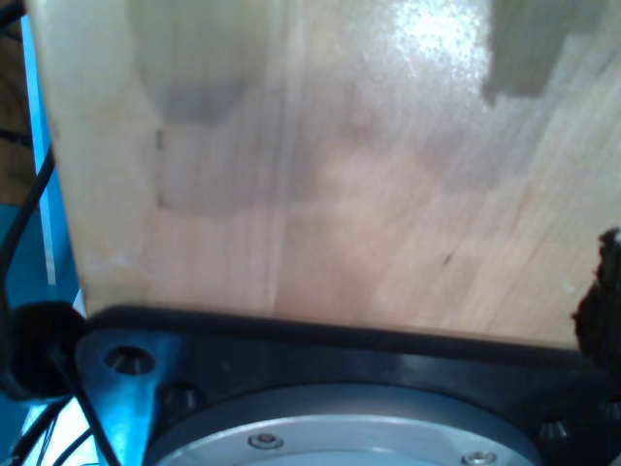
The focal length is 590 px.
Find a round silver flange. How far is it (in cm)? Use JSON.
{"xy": [361, 424], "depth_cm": 13.8}
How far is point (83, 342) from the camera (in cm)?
13.6
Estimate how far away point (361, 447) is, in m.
0.144
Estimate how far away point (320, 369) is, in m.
0.142
